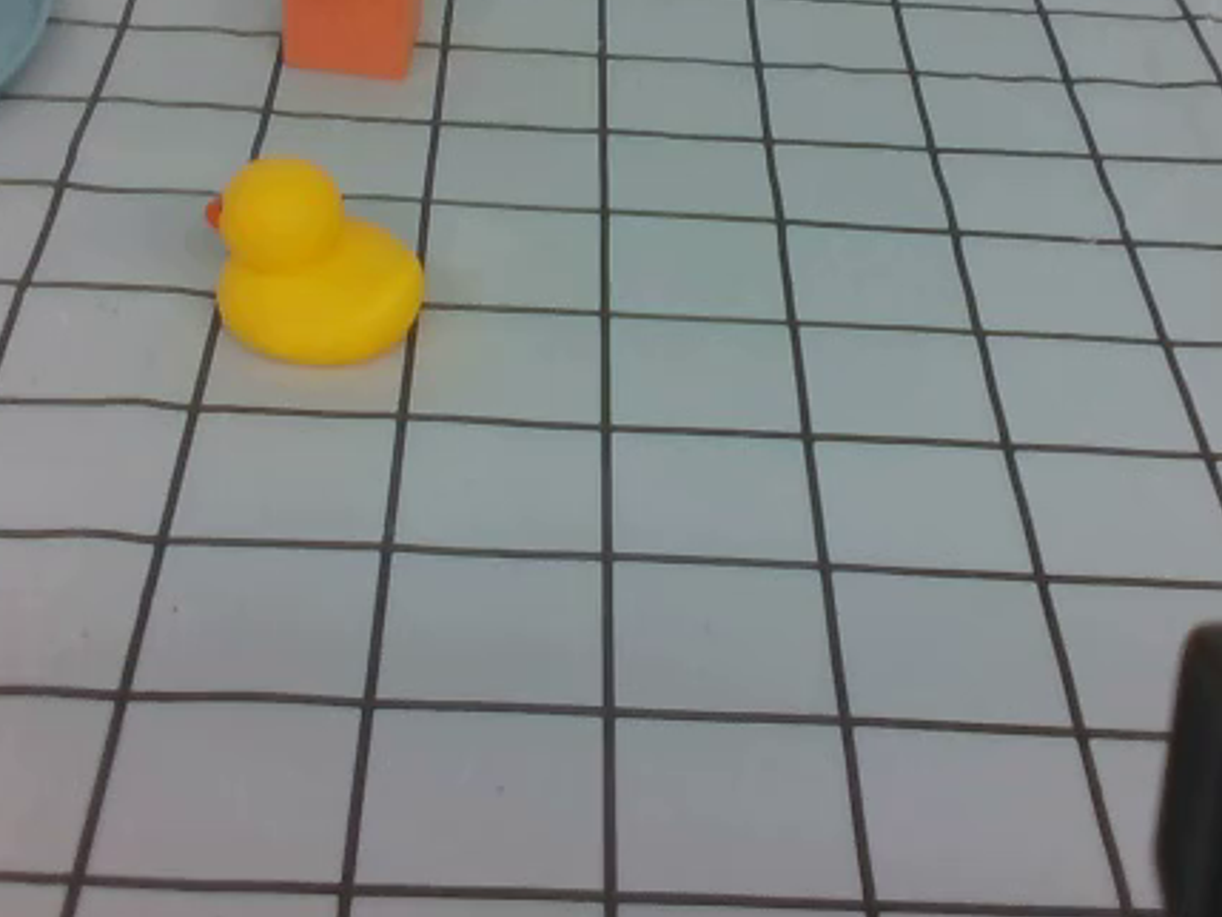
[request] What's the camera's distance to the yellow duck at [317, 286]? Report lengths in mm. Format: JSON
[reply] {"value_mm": 404}
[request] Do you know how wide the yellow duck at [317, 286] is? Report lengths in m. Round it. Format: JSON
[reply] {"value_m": 0.05}
